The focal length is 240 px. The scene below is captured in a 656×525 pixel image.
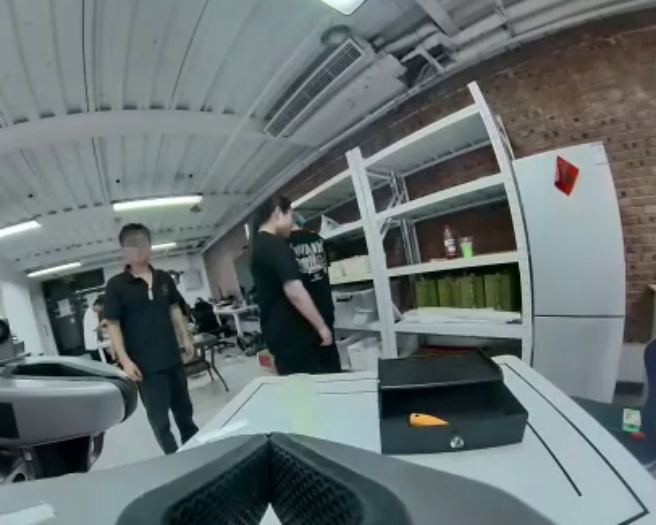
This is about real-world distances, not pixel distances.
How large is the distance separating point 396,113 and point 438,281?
167.5 cm

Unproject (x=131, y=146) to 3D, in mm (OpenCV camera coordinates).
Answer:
(-2010, -1381, 2044)

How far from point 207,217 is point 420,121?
4.263m

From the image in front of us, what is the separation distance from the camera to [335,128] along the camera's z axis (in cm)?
260.3

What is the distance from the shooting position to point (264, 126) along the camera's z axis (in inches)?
100.22

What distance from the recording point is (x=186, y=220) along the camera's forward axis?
15.234 ft

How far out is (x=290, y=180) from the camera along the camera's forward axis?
3.626m

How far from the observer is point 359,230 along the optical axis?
2.279 meters

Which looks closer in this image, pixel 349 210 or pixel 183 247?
pixel 349 210

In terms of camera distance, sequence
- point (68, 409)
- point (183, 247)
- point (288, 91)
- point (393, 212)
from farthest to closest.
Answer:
point (183, 247)
point (288, 91)
point (393, 212)
point (68, 409)

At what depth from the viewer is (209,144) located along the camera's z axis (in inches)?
104.87

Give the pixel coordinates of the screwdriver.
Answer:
(430, 420)

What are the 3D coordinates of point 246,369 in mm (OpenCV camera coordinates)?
(-1062, 1423, 2914)

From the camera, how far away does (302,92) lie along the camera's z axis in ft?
6.652

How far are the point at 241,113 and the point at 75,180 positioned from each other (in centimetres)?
217.5

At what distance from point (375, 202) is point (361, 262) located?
86.7cm

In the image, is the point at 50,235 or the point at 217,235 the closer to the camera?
the point at 50,235

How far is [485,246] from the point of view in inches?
76.60
